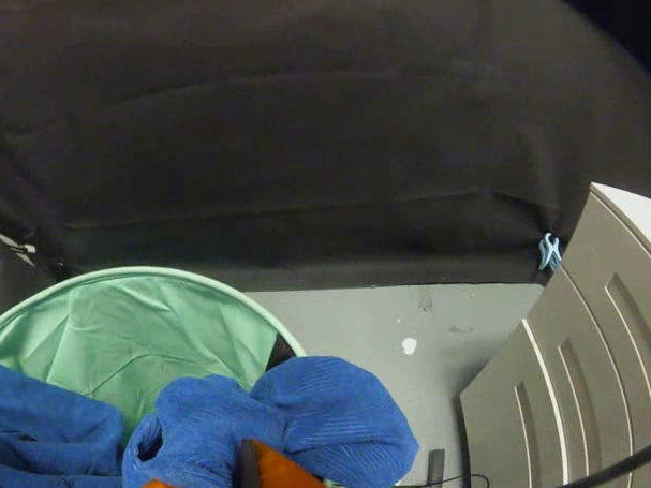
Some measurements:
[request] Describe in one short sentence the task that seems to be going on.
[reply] A gripper is handling blue cloth at a laundry basket.
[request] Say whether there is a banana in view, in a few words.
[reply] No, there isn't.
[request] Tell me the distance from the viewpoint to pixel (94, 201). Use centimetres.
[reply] 71.9 centimeters
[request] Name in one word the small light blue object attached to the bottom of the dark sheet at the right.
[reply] Clip
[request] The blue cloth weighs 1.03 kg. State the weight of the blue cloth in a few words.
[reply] 1.03 kg
